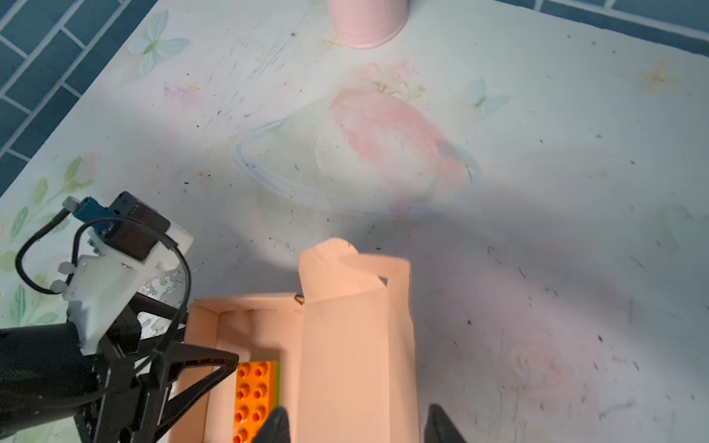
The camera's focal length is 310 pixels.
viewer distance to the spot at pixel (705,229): 25.2 centimetres
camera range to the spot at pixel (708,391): 21.6 centimetres
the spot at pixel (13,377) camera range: 16.9 centimetres
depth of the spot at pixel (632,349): 23.4 centimetres
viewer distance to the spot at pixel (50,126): 51.7 centimetres
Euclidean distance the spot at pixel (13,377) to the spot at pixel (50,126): 51.3 centimetres
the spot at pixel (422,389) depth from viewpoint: 25.4 centimetres
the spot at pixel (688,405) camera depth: 21.6 centimetres
